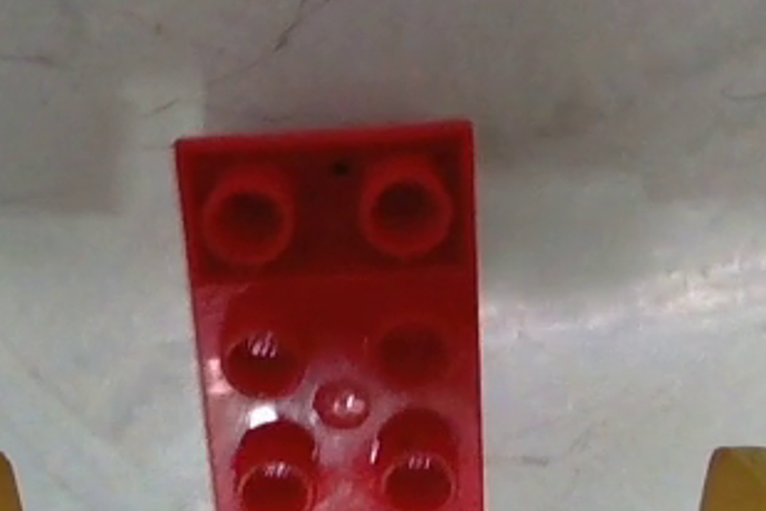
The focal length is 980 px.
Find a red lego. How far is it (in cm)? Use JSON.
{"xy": [333, 286], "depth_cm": 10.3}
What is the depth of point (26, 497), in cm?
13.4
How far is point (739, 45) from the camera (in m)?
0.118
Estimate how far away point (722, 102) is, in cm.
12.0
